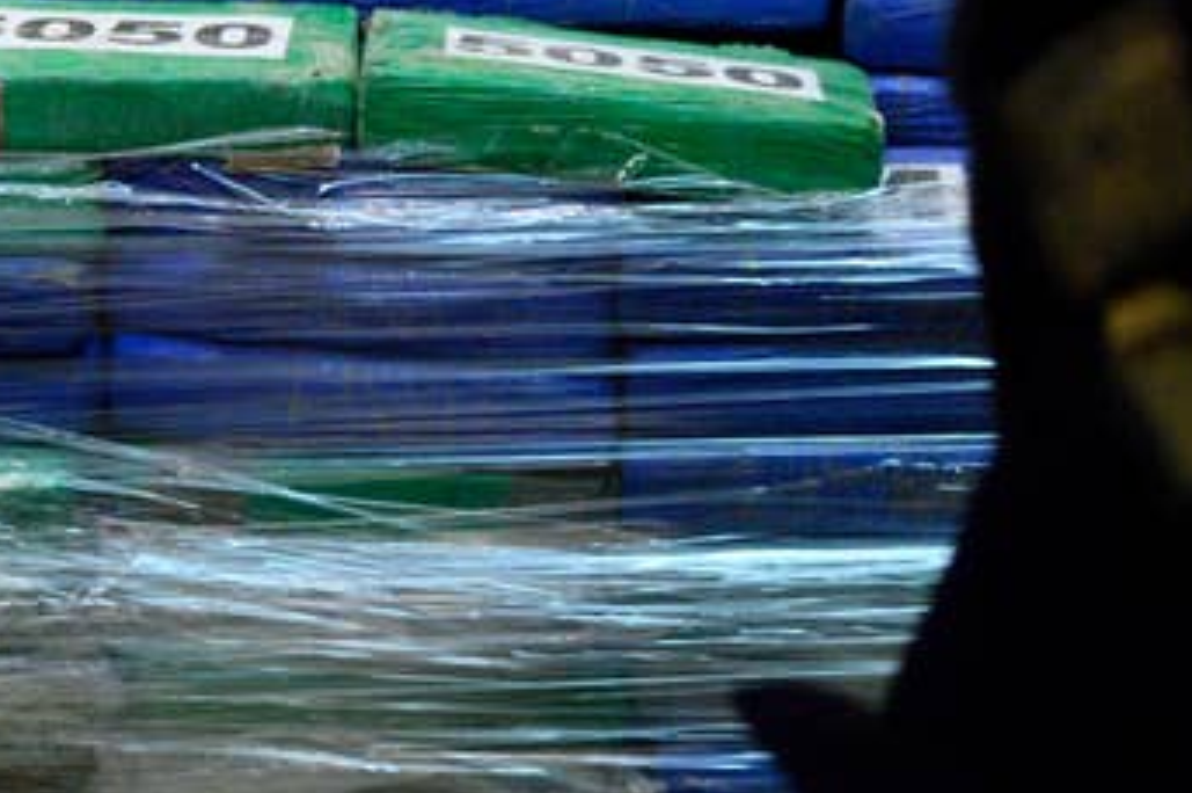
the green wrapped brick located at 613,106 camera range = 1.45 m
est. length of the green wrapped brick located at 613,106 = 0.20 m
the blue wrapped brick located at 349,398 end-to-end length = 0.20 m
